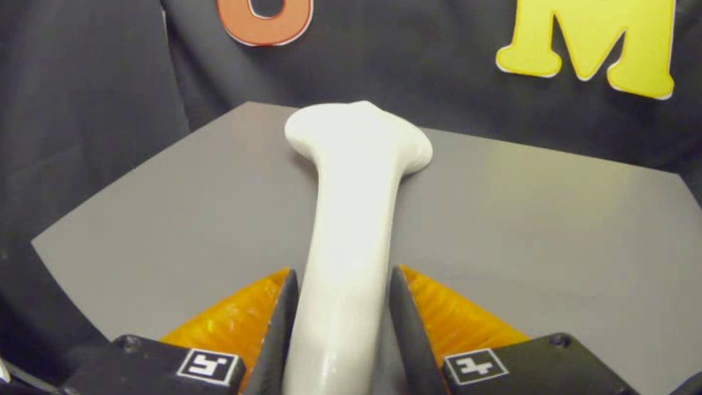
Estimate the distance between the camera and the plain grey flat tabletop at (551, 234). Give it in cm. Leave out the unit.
18.0

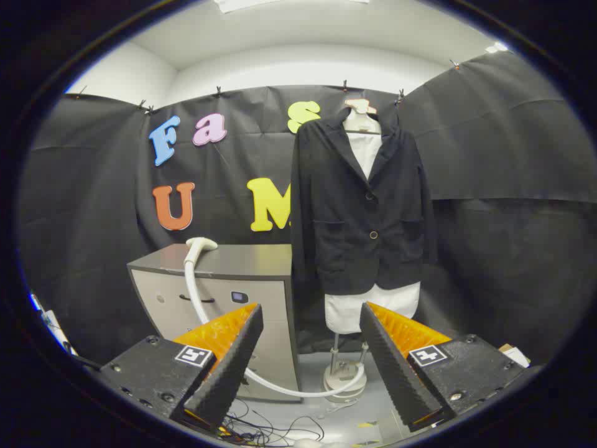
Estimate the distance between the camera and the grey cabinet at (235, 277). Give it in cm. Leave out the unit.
45.7

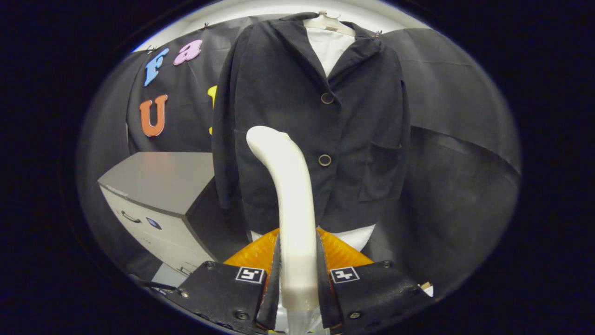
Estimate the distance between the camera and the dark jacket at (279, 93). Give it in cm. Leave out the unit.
20.7

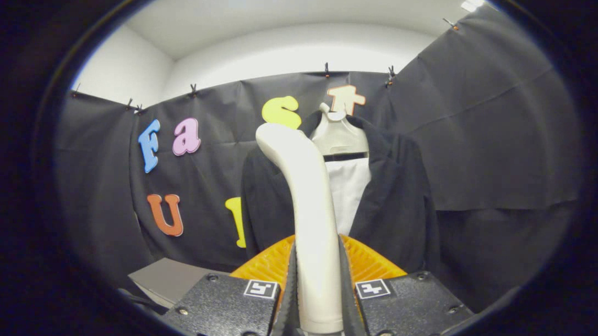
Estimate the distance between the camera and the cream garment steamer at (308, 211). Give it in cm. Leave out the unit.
11.9

